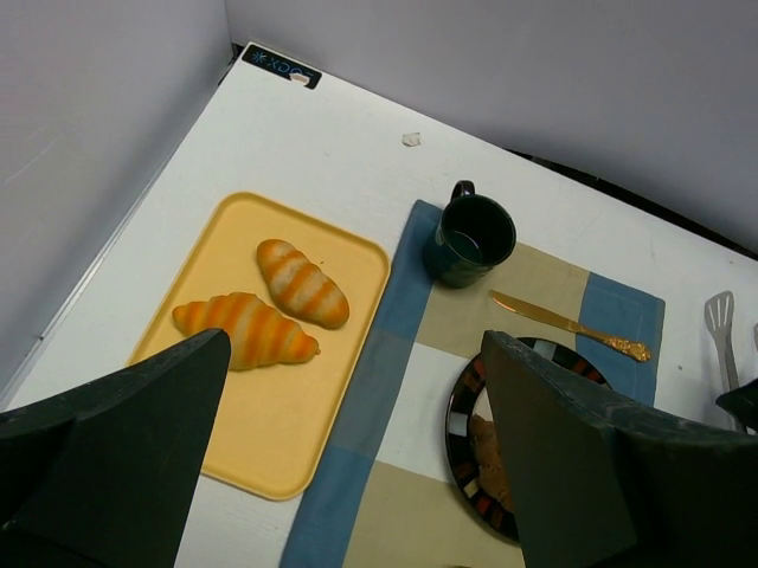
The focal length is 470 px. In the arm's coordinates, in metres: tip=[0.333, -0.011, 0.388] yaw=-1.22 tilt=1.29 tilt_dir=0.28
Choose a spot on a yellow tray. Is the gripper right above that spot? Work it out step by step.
Yellow tray: at (277, 411)
Where the gripper would land: (288, 439)
Offset right in the image ≈ -0.013 m
Offset up in the image ≈ 0.028 m
Image right, in the arm's axes = (cos(yaw), sin(yaw)) = (cos(-1.22), sin(-1.22)) = (0.344, -0.939)
Image up, in the arm's axes = (-sin(yaw), cos(yaw)) = (0.939, 0.344)
Move = offset right × image right + offset up × image up = -0.013 × (0.344, -0.939) + 0.028 × (0.939, 0.344) = (0.022, 0.022) m
Goal = tip + move = (0.333, -0.011) + (0.022, 0.022) = (0.355, 0.011) m
Length of the move = √(0.022² + 0.022²) = 0.031 m
Lined up (within 0.02 m)? 0.031 ≥ 0.02, so no
